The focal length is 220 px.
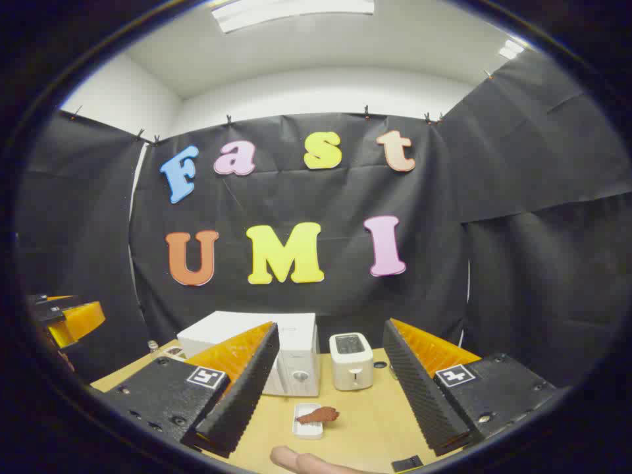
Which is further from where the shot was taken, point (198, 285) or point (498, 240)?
point (198, 285)

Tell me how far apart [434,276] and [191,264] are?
47.92 inches

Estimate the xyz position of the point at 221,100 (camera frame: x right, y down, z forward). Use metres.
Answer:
(-0.933, -1.516, 1.501)

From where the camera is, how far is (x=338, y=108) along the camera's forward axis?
3.547 ft

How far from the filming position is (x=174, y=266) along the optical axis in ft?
3.065

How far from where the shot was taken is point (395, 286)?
2.995 feet

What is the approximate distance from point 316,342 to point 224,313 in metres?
0.419

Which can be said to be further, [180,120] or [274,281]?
[180,120]

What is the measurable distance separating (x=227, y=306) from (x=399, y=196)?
104.6cm

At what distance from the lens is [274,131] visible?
1027 millimetres

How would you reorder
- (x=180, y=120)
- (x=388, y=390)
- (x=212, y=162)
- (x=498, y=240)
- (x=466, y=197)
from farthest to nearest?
(x=180, y=120) > (x=212, y=162) > (x=466, y=197) > (x=498, y=240) > (x=388, y=390)

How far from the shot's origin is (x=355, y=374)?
49.3cm

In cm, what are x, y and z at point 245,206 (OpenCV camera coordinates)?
(-35.3, -17.4, 100.1)

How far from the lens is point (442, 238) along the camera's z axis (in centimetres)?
91.1

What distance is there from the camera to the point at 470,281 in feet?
2.728

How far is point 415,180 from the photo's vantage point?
953 mm

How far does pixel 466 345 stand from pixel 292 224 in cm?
117.2
